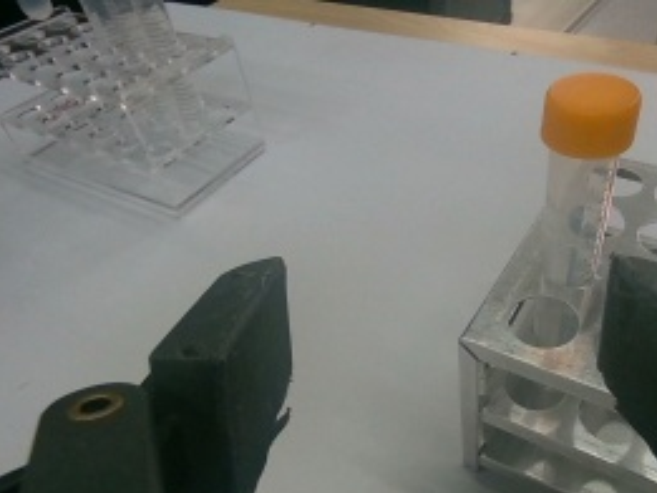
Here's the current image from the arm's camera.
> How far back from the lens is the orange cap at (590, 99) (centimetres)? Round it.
12 cm.
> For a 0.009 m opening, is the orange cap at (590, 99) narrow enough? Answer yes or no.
No.
